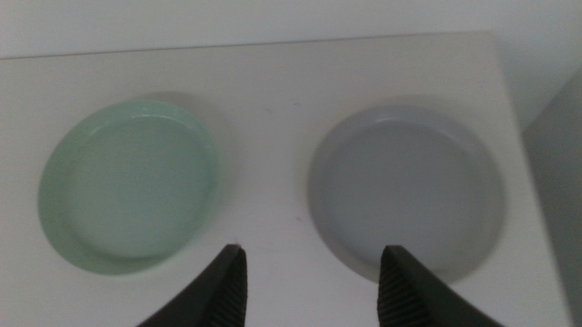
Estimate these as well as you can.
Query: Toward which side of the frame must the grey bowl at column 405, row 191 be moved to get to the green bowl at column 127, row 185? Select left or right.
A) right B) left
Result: B) left
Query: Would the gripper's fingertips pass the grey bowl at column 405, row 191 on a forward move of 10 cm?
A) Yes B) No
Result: B) No
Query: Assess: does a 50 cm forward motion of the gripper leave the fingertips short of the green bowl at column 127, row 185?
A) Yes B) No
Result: B) No
